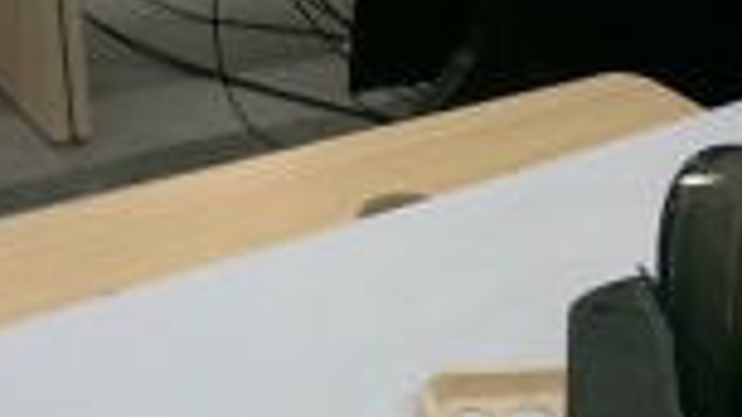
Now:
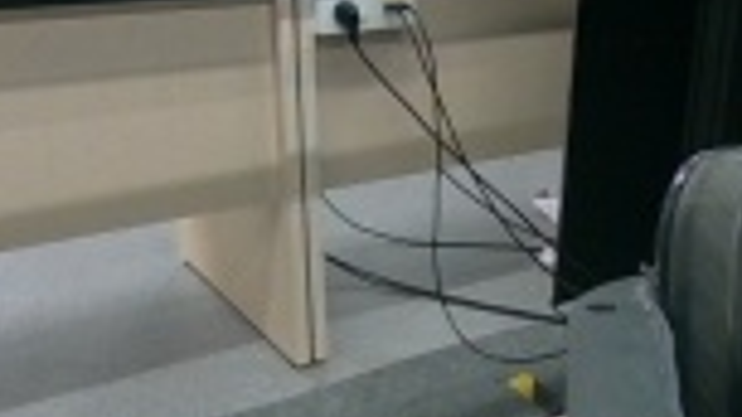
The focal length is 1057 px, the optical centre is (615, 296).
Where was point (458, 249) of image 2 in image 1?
[246, 28]
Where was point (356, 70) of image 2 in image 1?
out of view
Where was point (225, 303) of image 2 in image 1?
out of view
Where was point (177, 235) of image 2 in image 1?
out of view
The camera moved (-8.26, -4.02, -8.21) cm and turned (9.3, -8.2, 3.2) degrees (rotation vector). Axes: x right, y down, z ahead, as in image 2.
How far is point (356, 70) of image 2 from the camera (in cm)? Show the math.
Same point in image 1: out of view, so can't triangulate
Depth by eye: about 167.4 cm
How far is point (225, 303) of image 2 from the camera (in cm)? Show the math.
Same point in image 1: out of view, so can't triangulate
Depth by eye: about 206.2 cm
